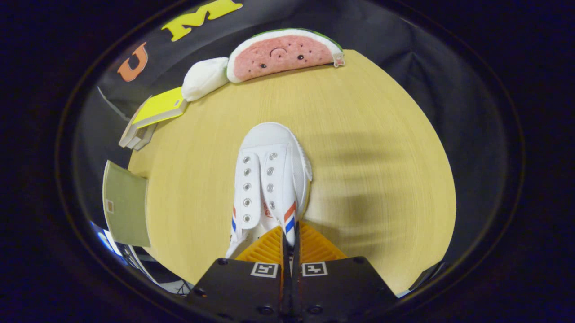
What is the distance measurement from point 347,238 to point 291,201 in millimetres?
92

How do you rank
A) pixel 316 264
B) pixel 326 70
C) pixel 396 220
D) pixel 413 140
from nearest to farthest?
pixel 316 264 < pixel 396 220 < pixel 413 140 < pixel 326 70

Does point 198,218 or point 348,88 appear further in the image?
point 348,88

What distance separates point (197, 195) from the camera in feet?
0.71

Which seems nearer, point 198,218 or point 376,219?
point 376,219

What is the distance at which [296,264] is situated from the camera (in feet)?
0.24

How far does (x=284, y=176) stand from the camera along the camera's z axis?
140 mm

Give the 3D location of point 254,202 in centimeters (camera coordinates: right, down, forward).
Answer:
(-3.7, 4.3, 13.7)

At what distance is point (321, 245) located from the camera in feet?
0.32

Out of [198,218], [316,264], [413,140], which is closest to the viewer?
[316,264]

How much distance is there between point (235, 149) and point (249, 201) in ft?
0.42

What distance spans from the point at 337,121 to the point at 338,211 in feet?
0.49

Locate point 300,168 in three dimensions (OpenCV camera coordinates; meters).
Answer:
(0.009, 0.004, 0.151)

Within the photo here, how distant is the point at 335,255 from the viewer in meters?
0.08

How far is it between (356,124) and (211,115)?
32.3cm

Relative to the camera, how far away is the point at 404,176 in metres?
0.15

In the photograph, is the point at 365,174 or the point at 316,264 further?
the point at 365,174

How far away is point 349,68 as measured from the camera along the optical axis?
262 mm

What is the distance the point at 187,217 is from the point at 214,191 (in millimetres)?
100

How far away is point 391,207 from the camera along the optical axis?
0.14 metres

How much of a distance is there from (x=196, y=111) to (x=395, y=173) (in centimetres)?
50.4

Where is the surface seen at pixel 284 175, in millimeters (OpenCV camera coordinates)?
(-7, 11, 141)

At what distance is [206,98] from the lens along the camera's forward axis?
1.163ft
